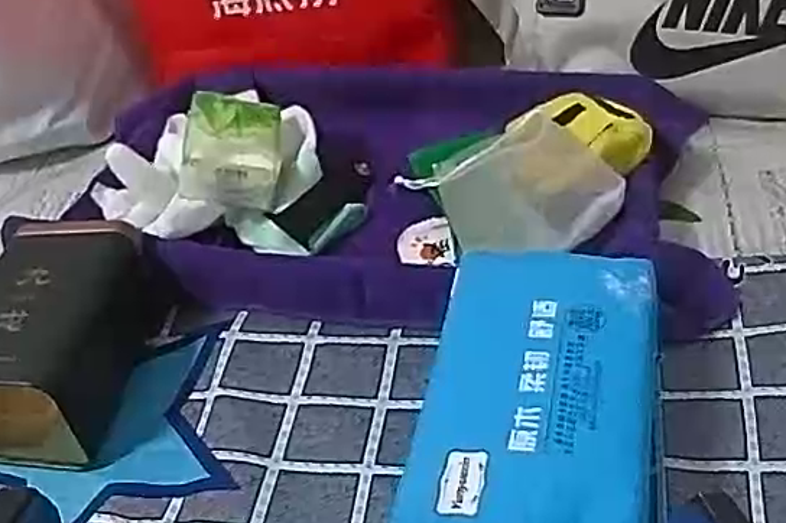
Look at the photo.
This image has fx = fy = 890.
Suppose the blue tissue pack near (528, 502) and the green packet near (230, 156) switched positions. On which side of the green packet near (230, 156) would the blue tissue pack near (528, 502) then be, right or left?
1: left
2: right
1
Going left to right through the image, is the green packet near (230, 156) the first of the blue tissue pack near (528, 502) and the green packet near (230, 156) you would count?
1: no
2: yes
2
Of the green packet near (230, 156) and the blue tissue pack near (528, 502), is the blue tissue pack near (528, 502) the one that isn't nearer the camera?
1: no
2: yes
1
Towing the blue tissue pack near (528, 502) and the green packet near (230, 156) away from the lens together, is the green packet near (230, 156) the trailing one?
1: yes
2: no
2
